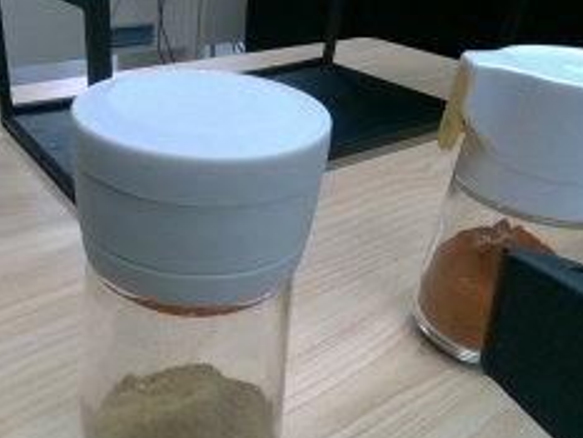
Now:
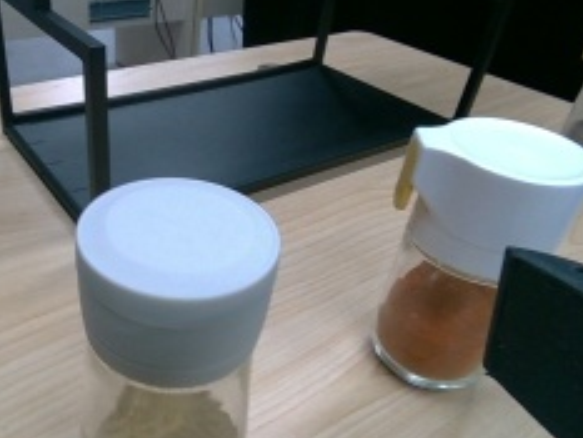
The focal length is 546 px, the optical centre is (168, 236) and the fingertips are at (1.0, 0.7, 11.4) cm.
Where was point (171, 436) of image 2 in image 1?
[190, 408]
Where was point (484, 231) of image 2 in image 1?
[550, 158]
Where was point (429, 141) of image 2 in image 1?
[481, 61]
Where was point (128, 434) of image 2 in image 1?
[139, 406]
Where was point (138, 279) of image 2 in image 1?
[152, 140]
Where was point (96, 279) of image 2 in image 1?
[98, 148]
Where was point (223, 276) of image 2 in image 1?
[259, 141]
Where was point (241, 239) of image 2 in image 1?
[278, 113]
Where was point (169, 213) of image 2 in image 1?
[190, 93]
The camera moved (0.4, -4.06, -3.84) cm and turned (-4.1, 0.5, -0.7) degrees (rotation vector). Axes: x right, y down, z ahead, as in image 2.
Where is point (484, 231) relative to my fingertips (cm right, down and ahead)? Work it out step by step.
In image 1: (550, 158)
Lens distortion: small
Without the rotation = (550, 158) rotated by (4.1, -0.5, 0.7) degrees = (549, 123)
Shift in y = 123 − 231 = -108 px
Pixels from centre = 123 − 236 = -113 px
Depth = (focal length × move down − pixels from centre × move ahead) ÷ shift = (546 × (-4.06) − (-113) × (-3.84)) ÷ (-108) = (-2216.76 − 433.92) ÷ (-108) = -2650.68 ÷ (-108) = 24.5 cm
Right of the camera = (x − centre x) × depth ÷ focal length = (484 − 168) × 24.5 ÷ 546 = 14.2 cm
Down from the camera = (y − centre y) × depth ÷ focal length = (231 − 236) × 24.5 ÷ 546 = -0.2 cm
From the fingertips = (right, down, depth) − fingertips = (14.2, -0.2, 24.5) − (1.0, 0.7, 11.4) = (13.2, -0.9, 13.1) cm
If I closed now, would that point be between the fingertips? no
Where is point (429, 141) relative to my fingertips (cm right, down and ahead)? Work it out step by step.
In image 1: (481, 61)
Lens distortion: small
Without the rotation = (481, 61) rotated by (4.1, -0.5, 0.7) degrees = (485, 22)
Shift in y = 22 − 141 = -119 px
Pixels from centre = 22 − 236 = -214 px
Depth = (focal length × move down − pixels from centre × move ahead) ÷ shift = (546 × (-4.06) − (-214) × (-3.84)) ÷ (-119) = (-2216.76 − 821.76) ÷ (-119) = -3038.52 ÷ (-119) = 25.5 cm
Right of the camera = (x − centre x) × depth ÷ focal length = (429 − 168) × 25.5 ÷ 546 = 12.2 cm
Down from the camera = (y − centre y) × depth ÷ focal length = (141 − 236) × 25.5 ÷ 546 = -4.4 cm
From the fingertips = (right, down, depth) − fingertips = (12.2, -4.4, 25.5) − (1.0, 0.7, 11.4) = (11.2, -5.1, 14.1) cm
If I closed now, would that point be between the fingertips? no
